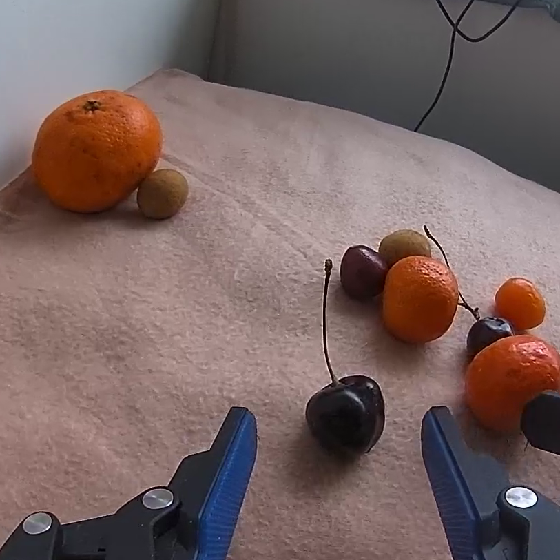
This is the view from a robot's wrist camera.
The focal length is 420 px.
* **viewer distance to the dark cherry @ (365, 268) (cm):** 18.8
* **distance between the dark cherry @ (365, 268) and the orange @ (422, 287) (cm):** 3.0
* **depth at the orange @ (422, 287) (cm):** 17.0
* **required jaw opening for the orange @ (422, 287) (cm):** 3.2
